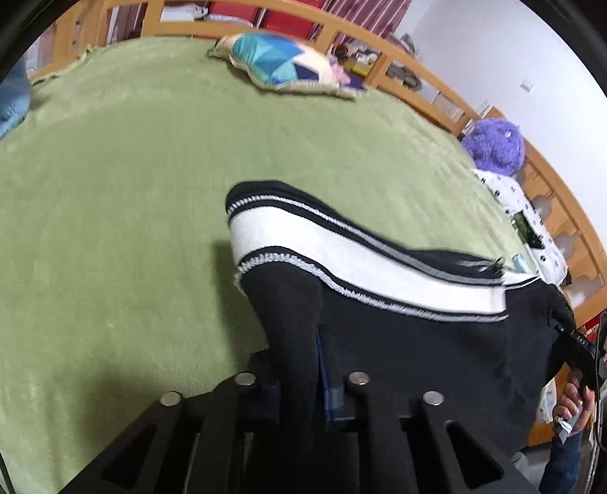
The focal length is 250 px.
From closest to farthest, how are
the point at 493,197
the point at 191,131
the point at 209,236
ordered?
the point at 209,236 < the point at 191,131 < the point at 493,197

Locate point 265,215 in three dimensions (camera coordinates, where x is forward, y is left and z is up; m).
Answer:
(0.131, 0.020, 0.017)

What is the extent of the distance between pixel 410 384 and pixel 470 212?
0.496 m

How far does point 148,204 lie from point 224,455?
0.607 feet

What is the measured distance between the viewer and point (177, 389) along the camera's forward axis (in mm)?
103

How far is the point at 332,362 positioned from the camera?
0.285 ft

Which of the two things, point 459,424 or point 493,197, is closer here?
point 459,424

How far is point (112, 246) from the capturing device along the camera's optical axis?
135mm

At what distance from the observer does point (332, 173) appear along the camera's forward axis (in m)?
0.294

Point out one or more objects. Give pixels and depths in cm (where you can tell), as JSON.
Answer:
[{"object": "wooden bed rail", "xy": [423, 76], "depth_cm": 83.8}, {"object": "black pants", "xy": [403, 343], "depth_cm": 15.5}, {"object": "patchwork pillow", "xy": [279, 65], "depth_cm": 38.9}, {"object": "green blanket", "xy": [124, 191], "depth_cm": 16.5}, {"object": "purple plush toy", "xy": [494, 144]}]

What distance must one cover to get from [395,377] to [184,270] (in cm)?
15.9

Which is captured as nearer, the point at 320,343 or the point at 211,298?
the point at 320,343

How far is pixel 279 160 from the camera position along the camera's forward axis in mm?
268

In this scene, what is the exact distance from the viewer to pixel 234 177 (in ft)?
0.725

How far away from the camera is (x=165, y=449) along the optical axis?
40mm

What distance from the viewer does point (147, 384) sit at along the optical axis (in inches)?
3.83

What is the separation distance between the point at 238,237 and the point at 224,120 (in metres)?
0.243

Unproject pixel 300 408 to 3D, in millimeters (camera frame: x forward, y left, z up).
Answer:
(80, 1, -62)
